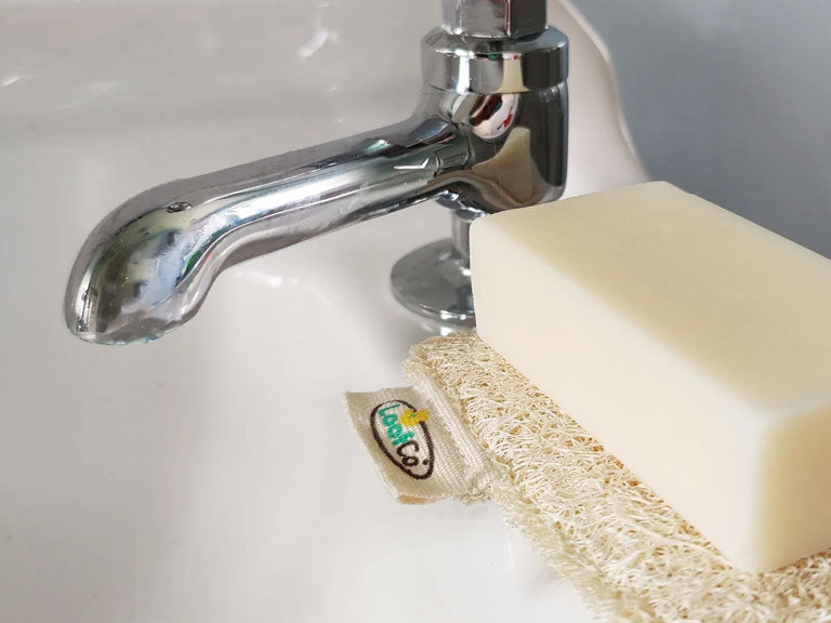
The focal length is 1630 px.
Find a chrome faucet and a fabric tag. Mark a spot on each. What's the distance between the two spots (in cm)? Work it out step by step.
Chrome faucet: pixel (463, 60), depth ≈ 38.8 cm
Fabric tag: pixel (419, 443), depth ≈ 35.2 cm
Gap across the image ≈ 8.7 cm
Depth gap = 38.8 - 35.2 = 3.6 cm
Total distance = √(gap across the image² + depth gap²) = √(8.7² + 3.6²) = 9.4 cm
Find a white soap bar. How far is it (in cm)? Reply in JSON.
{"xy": [735, 368], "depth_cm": 30.2}
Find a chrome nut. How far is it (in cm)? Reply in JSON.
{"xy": [495, 11], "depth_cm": 38.6}
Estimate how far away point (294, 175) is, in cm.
35.9
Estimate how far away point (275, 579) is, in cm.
40.1
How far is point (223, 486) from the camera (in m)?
0.435
